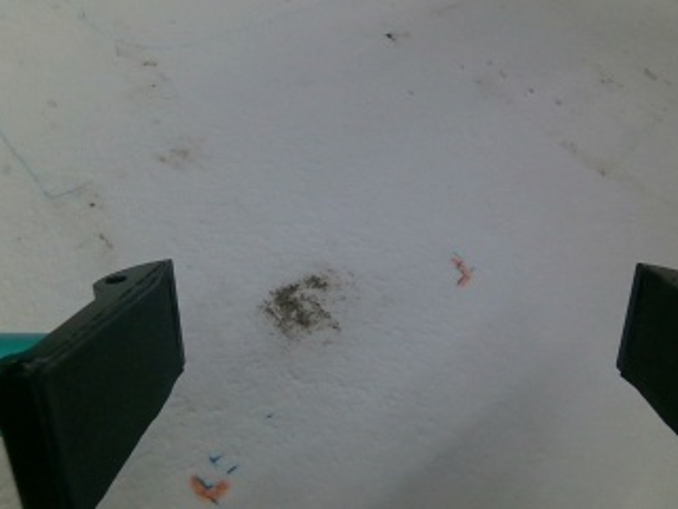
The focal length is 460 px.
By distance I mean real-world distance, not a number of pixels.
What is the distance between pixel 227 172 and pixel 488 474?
12.8 centimetres

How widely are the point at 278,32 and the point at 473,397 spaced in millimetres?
184

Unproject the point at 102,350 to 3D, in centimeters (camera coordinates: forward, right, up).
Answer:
(6.6, -3.4, -1.4)

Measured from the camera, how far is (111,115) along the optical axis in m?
0.175

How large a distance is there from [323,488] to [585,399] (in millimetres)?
84

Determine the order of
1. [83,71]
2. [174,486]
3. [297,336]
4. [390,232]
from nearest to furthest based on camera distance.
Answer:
[174,486]
[297,336]
[390,232]
[83,71]

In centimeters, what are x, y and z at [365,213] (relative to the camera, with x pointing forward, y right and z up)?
(16.5, 1.0, 1.5)

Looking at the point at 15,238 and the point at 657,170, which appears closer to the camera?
the point at 15,238

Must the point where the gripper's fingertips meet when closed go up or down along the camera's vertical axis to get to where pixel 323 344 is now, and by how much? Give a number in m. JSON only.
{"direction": "down", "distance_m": 0.019}

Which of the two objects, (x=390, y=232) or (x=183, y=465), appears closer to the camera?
(x=183, y=465)

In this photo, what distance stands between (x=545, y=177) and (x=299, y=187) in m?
0.103

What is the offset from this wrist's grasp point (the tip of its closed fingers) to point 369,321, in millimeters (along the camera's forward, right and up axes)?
(30, -4, -13)

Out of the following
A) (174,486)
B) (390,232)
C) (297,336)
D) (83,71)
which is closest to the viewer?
(174,486)

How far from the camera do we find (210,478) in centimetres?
11.4

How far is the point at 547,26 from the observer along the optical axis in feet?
0.851

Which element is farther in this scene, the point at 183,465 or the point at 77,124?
the point at 77,124

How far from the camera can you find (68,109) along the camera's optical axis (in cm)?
17.4

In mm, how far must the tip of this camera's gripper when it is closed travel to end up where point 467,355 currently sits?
45

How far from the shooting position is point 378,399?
130 millimetres

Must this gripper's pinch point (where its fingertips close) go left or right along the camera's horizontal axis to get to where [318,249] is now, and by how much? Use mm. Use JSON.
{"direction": "left", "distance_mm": 20}

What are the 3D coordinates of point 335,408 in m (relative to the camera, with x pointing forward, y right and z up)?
(0.127, -0.001, -0.042)

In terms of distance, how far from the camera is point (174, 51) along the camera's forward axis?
0.660 ft

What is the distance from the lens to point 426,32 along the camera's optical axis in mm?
237

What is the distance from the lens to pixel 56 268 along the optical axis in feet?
0.454

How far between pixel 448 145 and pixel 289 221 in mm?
78

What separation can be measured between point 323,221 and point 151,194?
0.059 metres

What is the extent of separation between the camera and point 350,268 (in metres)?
0.152
